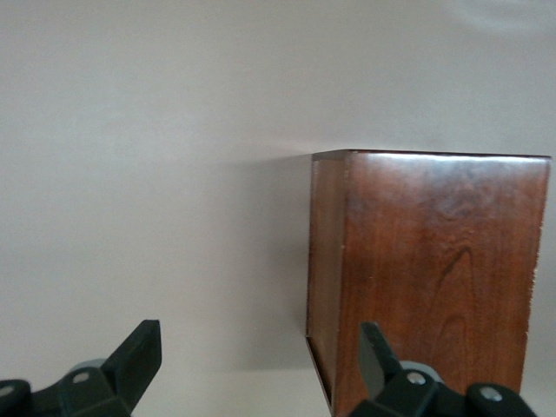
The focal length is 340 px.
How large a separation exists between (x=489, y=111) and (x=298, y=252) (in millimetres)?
435

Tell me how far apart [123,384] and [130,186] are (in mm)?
503

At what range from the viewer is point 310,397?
2.160ft

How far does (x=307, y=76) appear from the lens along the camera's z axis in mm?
570

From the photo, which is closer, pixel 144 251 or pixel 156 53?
pixel 156 53

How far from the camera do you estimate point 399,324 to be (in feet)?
1.378

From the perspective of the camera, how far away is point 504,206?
41.2 cm

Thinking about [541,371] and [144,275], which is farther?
[541,371]

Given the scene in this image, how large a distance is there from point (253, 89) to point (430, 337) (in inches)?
17.98

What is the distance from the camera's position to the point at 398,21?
1.873ft

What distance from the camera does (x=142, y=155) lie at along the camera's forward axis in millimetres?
562

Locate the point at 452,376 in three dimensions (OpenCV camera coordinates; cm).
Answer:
(22.5, 21.6, 43.9)

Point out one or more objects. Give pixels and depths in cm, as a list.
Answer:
- box (435,278): 41.6 cm

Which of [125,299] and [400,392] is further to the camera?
[125,299]

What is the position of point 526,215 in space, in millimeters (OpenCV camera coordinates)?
(306, 3, 416)

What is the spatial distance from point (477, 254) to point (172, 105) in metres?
0.502

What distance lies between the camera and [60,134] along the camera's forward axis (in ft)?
1.786

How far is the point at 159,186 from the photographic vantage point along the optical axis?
57.2 cm
